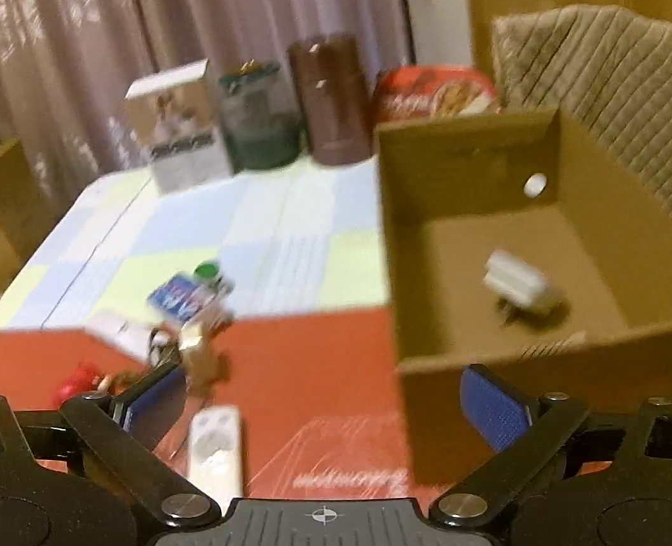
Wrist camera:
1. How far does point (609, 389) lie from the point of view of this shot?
0.235 metres
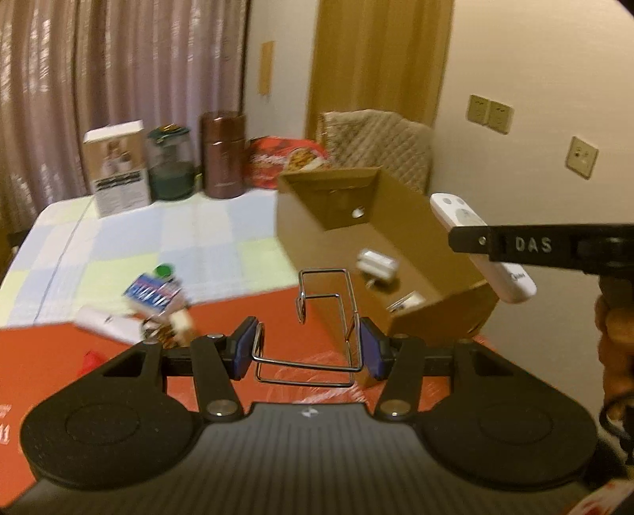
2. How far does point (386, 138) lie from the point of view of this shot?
0.837 metres
